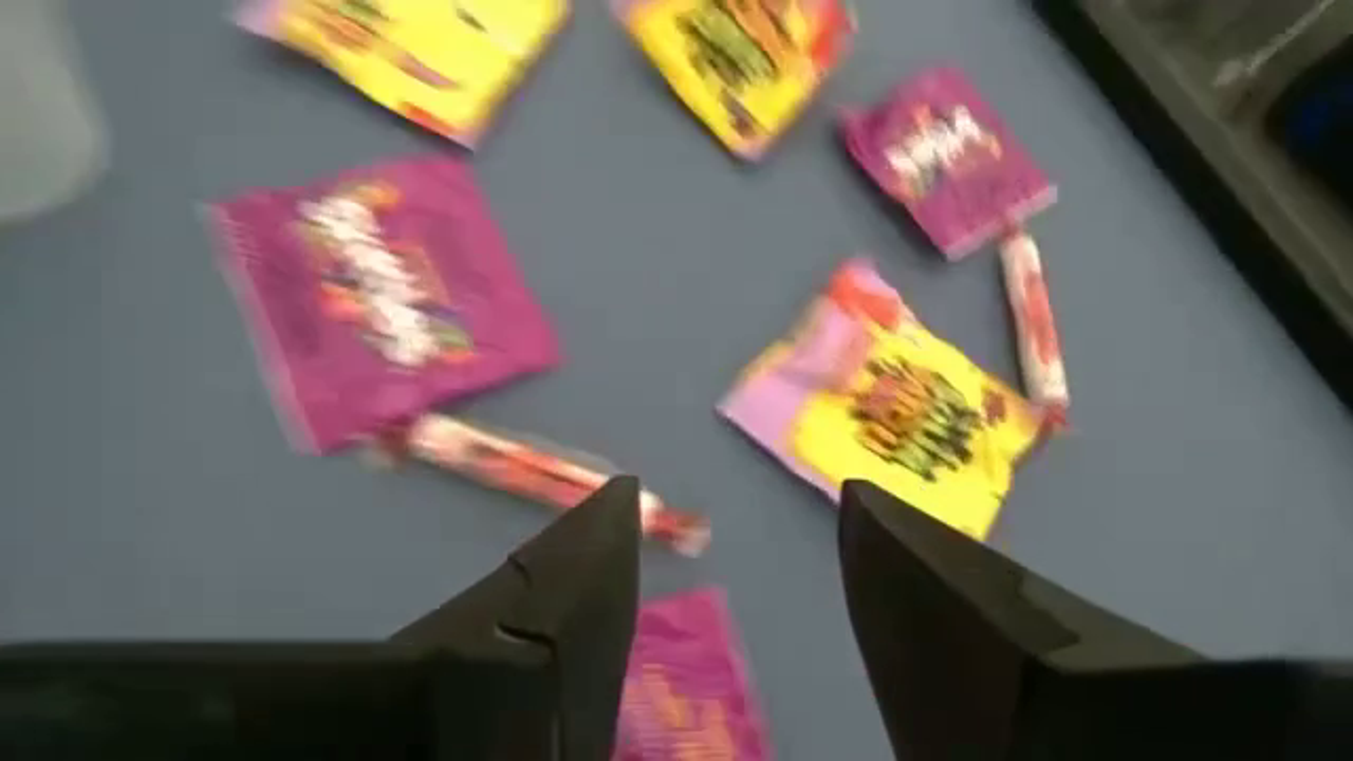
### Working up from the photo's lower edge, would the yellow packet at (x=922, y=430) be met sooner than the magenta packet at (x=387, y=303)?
yes

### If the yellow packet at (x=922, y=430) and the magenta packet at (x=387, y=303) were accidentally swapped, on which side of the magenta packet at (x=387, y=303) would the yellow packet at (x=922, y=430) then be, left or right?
left

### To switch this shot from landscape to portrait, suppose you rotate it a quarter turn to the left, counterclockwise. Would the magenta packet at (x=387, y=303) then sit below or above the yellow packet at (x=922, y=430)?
below

